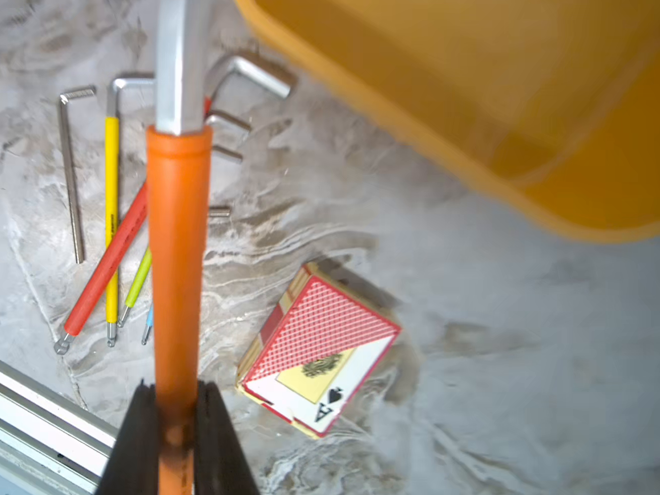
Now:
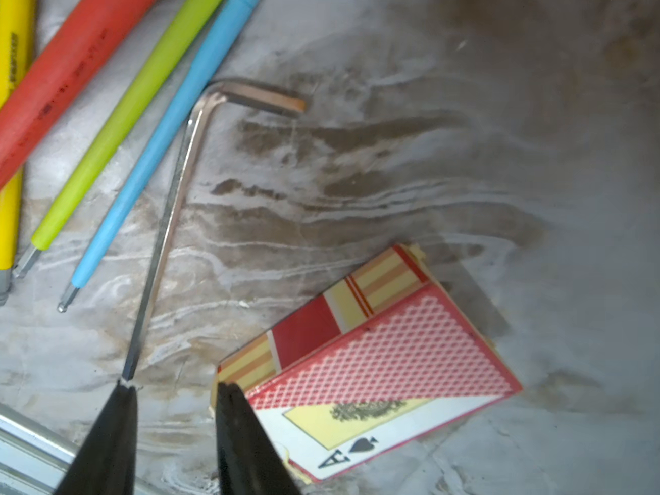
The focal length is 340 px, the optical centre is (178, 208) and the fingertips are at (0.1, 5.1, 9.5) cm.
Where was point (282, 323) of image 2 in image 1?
[264, 326]
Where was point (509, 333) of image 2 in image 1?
[399, 303]
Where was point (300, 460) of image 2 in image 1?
[301, 417]
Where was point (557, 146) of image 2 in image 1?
[353, 199]
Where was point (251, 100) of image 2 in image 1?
[209, 214]
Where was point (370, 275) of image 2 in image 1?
[294, 283]
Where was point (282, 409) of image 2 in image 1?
[274, 376]
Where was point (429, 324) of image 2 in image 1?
[324, 298]
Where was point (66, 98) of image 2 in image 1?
[134, 233]
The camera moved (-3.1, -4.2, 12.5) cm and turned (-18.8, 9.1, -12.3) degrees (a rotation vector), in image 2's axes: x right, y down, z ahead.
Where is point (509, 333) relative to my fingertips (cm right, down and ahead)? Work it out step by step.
Match in image 1: (399, 303)
Lens distortion: small
Corrected for the turn = (399, 303) rotated by (18.8, -9.1, 12.3) degrees = (310, 220)
Parallax in x = 310 − 509 = -199 px
Pixels from centre = 310 − 178 = 132 px
Depth = (focal length × move right − pixels from centre × move ahead) ÷ parallax = (340 × (-3.1) − 132 × 12.5) ÷ (-199) = (-1054 − 1650) ÷ (-199) = -2704 ÷ (-199) = 13.6 cm
Right of the camera ≈ 13.3 cm
Down from the camera ≈ 4.7 cm
Offset = (right, down, depth) − fingertips = (13.3, 4.7, 13.6) − (0.1, 5.1, 9.5) = (13.2, -0.4, 4.1) cm
If I closed now, would that point be between the fingertips? no
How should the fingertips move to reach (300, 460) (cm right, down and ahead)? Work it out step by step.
Match in image 1: (301, 417)
Lens distortion: small
Corrected for the turn = (301, 417) rotated by (18.8, -9.1, 12.3) degrees = (203, 294)
Parallax in y = 294 − 460 = -166 px
Pixels from centre = 294 − 208 = 86 px
Depth = (focal length × move down − pixels from centre × move ahead) ÷ parallax = (340 × (-4.2) − 86 × 12.5) ÷ (-166) = (-1428 − 1075) ÷ (-166) = -2503 ÷ (-166) = 15.1 cm
Right of the camera ≈ 5.4 cm
Down from the camera ≈ 10.4 cm
Offset = (right, down, depth) − fingertips = (5.4, 10.4, 15.1) − (0.1, 5.1, 9.5) = (5.3, 5.3, 5.6) cm
If I closed now, would that point be between the fingertips? no
